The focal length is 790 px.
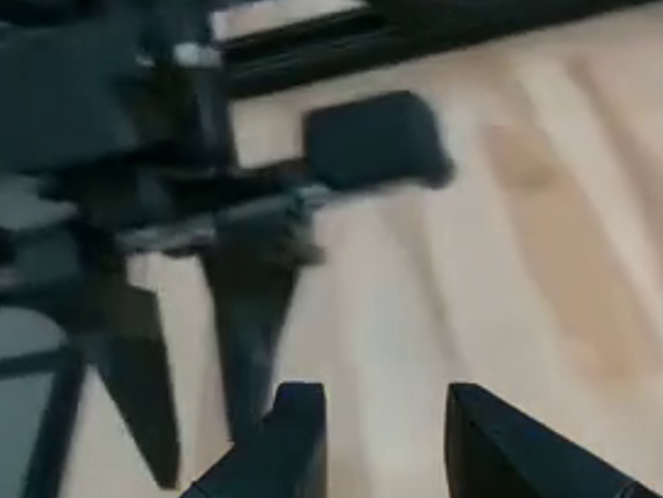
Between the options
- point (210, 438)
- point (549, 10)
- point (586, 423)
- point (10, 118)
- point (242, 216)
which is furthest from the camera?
point (549, 10)

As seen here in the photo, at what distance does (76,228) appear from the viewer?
24.1cm

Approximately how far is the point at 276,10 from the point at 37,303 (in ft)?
1.602

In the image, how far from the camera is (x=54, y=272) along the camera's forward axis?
0.777ft

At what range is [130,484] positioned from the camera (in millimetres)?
338

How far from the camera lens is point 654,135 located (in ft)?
1.479

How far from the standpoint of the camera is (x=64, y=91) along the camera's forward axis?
0.195m

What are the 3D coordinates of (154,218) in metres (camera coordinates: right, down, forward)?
(-0.052, -0.009, 0.234)

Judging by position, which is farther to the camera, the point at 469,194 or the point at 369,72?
the point at 369,72

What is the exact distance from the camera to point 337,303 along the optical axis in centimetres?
40.0

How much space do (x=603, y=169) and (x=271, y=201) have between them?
267 mm

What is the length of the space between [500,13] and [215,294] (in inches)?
16.28

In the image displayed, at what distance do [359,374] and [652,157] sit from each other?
0.209 m

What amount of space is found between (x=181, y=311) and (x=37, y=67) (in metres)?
0.240

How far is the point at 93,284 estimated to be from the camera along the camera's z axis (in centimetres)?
23.9

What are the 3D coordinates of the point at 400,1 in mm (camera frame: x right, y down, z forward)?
(49, -173, 564)

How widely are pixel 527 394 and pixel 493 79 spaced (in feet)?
0.887

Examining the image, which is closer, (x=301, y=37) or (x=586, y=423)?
(x=586, y=423)

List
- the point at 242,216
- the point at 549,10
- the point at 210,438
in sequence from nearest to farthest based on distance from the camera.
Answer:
the point at 242,216
the point at 210,438
the point at 549,10

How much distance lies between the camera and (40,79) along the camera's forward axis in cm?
19.5

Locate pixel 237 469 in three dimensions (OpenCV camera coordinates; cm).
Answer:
(-0.9, 2.1, 7.6)

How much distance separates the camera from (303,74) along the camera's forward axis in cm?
59.0

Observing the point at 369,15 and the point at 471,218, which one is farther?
the point at 369,15
